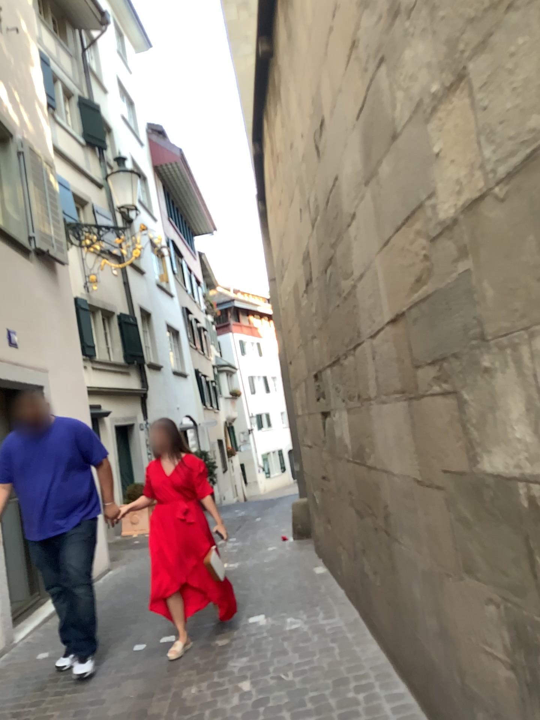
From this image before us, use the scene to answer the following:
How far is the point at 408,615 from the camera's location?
248cm

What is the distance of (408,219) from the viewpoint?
194 cm

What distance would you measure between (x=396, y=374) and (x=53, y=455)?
99.3 inches

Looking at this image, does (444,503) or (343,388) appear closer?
(444,503)

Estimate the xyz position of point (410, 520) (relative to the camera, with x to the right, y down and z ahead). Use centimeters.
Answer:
(56, 66, 234)

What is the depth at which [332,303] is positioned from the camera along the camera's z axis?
347 cm

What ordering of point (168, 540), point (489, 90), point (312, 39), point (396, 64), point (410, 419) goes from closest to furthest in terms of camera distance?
point (489, 90) < point (396, 64) < point (410, 419) < point (312, 39) < point (168, 540)

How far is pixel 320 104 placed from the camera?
3.10 m

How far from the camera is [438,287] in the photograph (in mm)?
1763

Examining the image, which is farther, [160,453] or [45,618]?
[45,618]

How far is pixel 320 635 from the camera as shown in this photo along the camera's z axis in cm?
356

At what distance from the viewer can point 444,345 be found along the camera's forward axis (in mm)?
1775

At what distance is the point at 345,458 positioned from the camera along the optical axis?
3.62 metres

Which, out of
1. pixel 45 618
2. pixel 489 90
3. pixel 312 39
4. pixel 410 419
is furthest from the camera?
pixel 45 618

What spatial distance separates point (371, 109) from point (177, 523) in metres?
3.01

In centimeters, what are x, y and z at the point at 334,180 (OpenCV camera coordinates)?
(33, -85, 294)

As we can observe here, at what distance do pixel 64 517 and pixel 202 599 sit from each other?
1.11 m

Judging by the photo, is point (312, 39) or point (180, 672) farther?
point (180, 672)

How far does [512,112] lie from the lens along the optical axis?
1296 mm

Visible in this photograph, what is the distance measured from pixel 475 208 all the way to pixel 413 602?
64.4 inches

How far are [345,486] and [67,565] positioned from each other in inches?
73.5

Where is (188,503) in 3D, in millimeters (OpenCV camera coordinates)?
(-562, 1059, 4152)

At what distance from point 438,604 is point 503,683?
0.44 m
